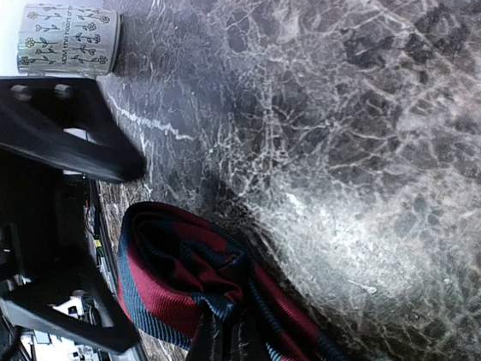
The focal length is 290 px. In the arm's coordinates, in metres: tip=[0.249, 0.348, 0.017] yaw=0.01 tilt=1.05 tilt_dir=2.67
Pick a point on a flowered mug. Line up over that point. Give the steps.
Flowered mug: pixel (63, 39)
Spot straight below the gripper: (252, 313)
Offset right in the picture ~ -0.241 m
Offset up in the picture ~ 0.192 m
Picture right, in the arm's axes = (cos(yaw), sin(yaw)) = (cos(0.01), sin(0.01)) = (1.000, 0.010)
Picture up, in the arm's axes = (-sin(yaw), cos(yaw)) = (-0.010, 1.000)
Move = offset right * picture right + offset up * picture up = -0.241 * (1.000, 0.010) + 0.192 * (-0.010, 1.000) = (-0.243, 0.190) m
Target = tip + move = (0.249, 0.348) + (-0.243, 0.190) = (0.006, 0.538) m
Distance to move = sqrt((-0.243)**2 + 0.190**2) = 0.308 m
Lined up to begin with (within 0.02 m)? 0.308 >= 0.02, so no
